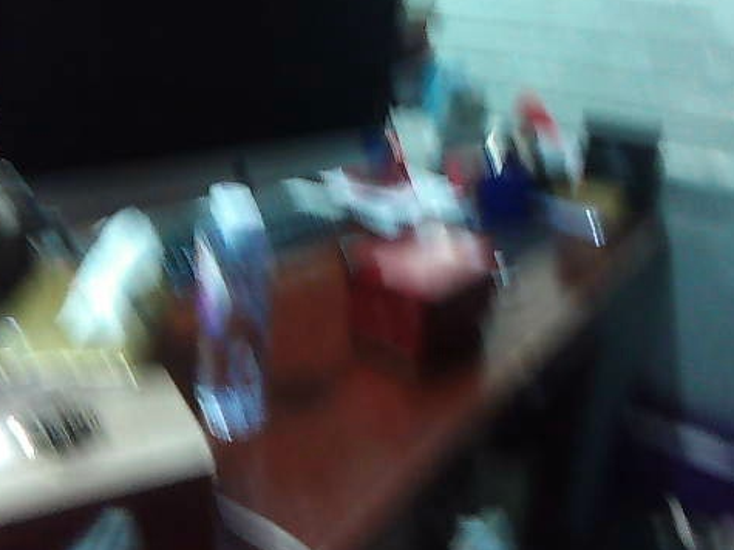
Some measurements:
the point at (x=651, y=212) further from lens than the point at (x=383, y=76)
Yes

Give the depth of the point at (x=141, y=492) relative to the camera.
About 399 mm

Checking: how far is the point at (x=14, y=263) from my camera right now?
About 638 mm

